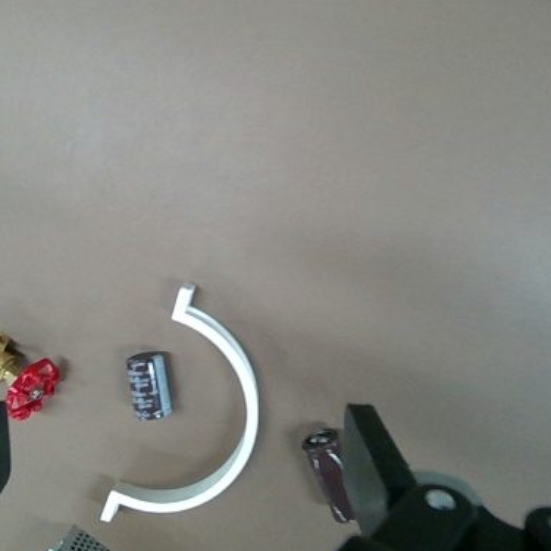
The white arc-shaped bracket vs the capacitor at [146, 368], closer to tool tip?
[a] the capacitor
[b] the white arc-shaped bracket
a
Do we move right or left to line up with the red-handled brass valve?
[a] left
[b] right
a
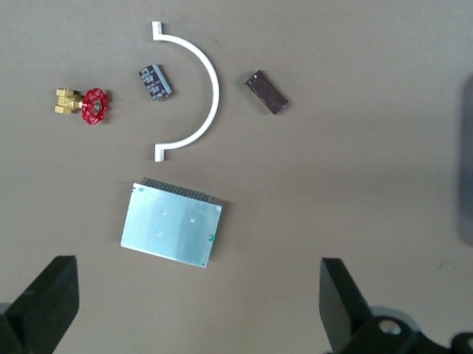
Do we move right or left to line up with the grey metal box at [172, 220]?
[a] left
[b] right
a
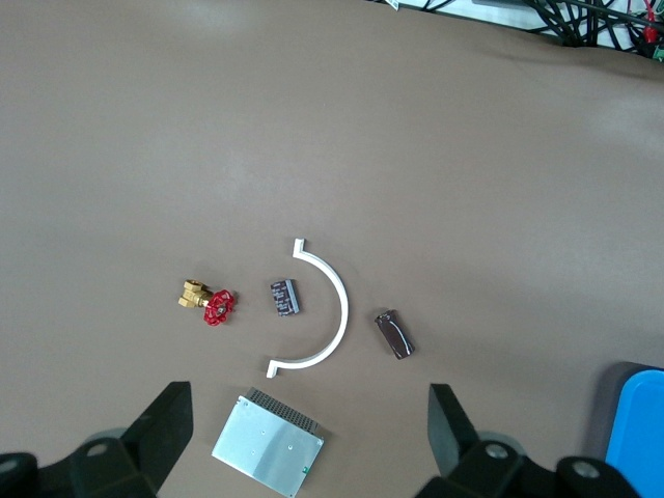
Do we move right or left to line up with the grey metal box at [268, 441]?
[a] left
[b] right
a
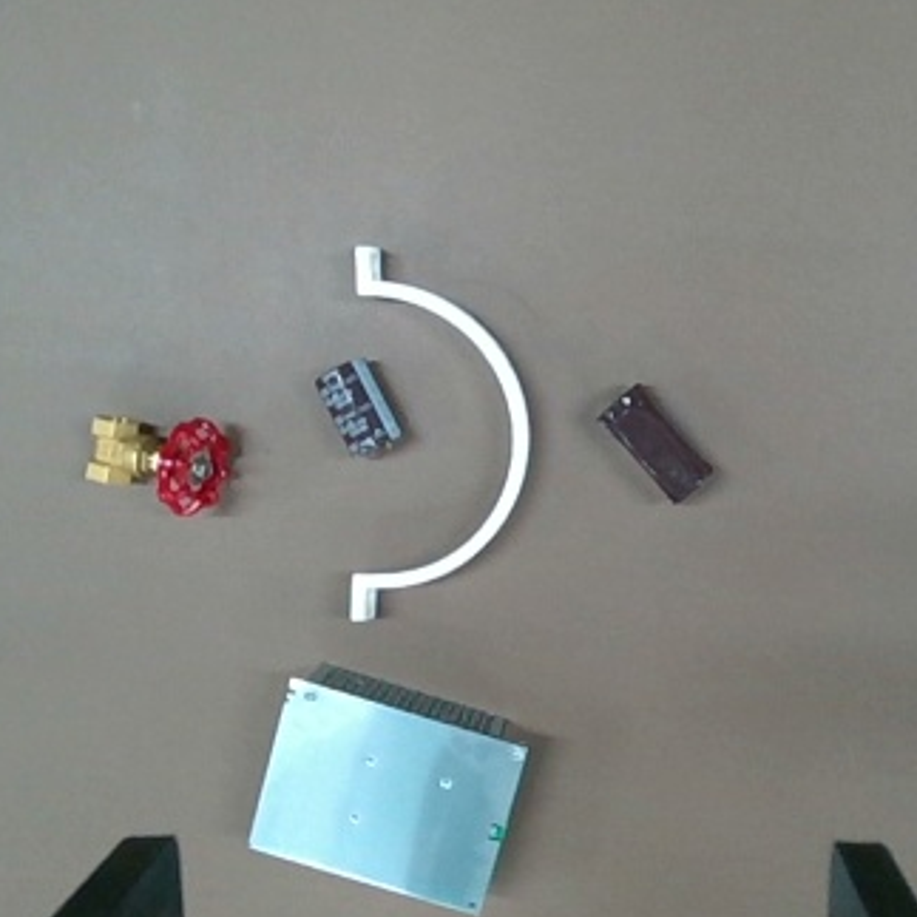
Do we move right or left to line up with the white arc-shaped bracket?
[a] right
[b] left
b
